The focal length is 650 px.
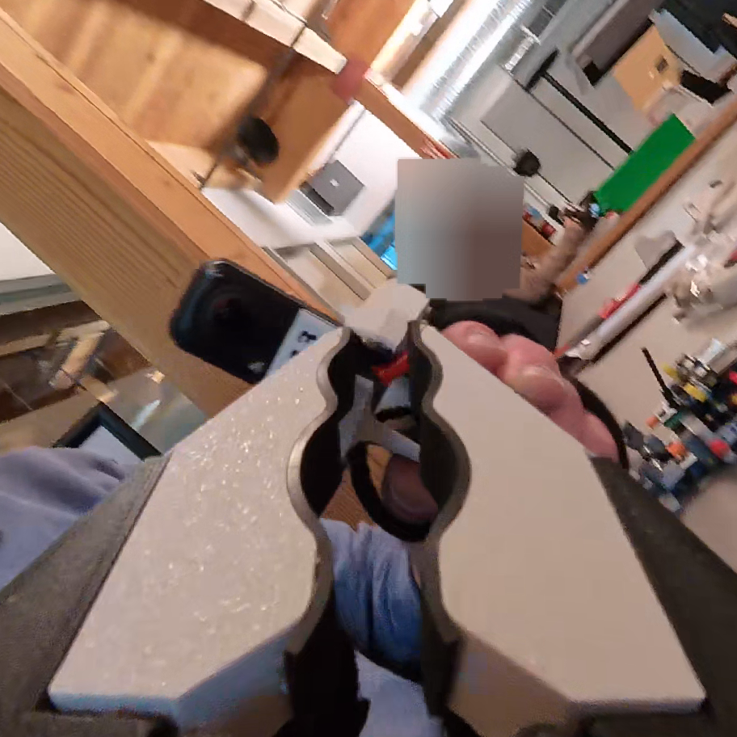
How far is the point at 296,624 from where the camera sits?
0.069m

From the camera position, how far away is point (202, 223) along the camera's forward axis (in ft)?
2.992

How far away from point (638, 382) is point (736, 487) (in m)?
0.292

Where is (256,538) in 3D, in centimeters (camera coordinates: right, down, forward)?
(-1.4, 2.1, 8.0)

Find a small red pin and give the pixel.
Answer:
(391,370)

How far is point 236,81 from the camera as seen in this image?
5016 mm

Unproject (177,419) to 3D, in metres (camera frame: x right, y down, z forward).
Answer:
(-1.124, 0.320, 3.862)

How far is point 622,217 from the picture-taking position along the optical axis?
6.189ft

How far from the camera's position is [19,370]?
13.365ft

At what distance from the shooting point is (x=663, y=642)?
0.220 ft

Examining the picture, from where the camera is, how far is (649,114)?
7.615 feet

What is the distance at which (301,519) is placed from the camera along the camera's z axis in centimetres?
8.3
